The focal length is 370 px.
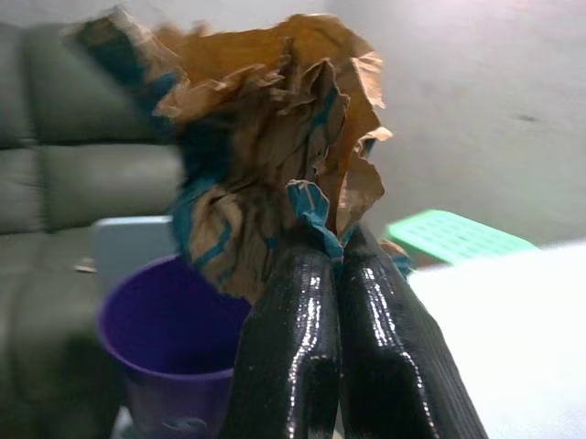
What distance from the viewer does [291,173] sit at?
11.7 cm

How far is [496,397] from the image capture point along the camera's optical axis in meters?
0.181

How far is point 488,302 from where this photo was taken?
0.843 feet

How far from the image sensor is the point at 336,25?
101 millimetres

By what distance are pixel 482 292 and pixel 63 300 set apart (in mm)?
822

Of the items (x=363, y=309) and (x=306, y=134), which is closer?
(x=363, y=309)

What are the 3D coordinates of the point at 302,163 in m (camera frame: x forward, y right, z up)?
(0.112, 0.003, 0.016)

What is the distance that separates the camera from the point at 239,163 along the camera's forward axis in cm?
13.1

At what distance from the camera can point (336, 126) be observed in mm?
95

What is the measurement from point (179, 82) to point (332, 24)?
52mm

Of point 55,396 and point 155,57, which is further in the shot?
point 55,396

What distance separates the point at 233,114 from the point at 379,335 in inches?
3.50

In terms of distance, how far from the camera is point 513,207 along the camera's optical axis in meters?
0.851

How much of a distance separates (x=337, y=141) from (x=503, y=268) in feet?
0.898

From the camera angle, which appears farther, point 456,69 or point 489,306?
point 456,69

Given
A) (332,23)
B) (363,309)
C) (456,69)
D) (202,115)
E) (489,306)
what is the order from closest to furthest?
1. (363,309)
2. (332,23)
3. (202,115)
4. (489,306)
5. (456,69)

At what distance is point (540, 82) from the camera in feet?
2.617

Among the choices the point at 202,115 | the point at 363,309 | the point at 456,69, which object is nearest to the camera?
the point at 363,309

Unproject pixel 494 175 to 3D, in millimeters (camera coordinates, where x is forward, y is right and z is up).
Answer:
(875, 483, 97)

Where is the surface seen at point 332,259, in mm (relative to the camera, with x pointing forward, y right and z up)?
(77, 9, -9)

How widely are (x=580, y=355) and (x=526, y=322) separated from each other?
0.102ft

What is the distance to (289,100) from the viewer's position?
0.111 meters

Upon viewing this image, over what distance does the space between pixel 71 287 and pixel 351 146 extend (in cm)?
89.2
